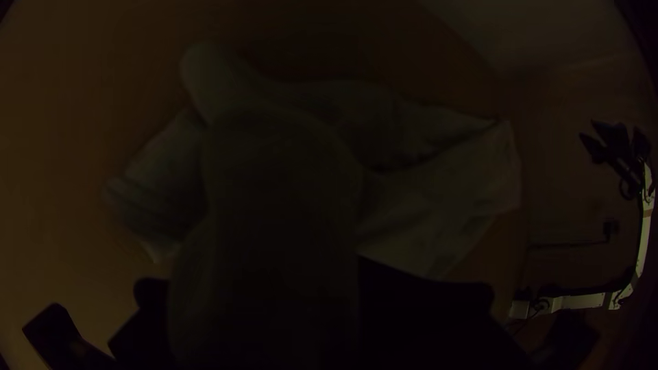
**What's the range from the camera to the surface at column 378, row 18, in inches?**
Close to 8.6 in.

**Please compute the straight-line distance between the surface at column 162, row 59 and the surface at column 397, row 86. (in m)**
Approximately 0.203 m.

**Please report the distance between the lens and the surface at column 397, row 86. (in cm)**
20.9 cm, roughly.

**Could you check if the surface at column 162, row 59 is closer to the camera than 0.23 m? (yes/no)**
yes

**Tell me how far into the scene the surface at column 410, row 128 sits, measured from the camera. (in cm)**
Somewhere near 18.1 cm.

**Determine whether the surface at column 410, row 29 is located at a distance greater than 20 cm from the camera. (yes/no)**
yes

